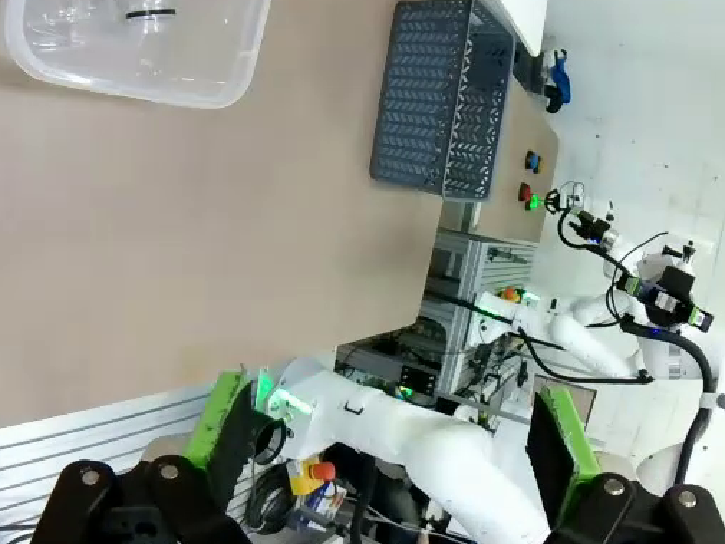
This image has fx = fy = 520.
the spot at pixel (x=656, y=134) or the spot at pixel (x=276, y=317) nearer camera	spot at pixel (x=276, y=317)
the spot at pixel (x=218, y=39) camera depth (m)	0.48
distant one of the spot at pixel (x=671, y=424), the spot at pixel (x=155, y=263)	spot at pixel (x=671, y=424)
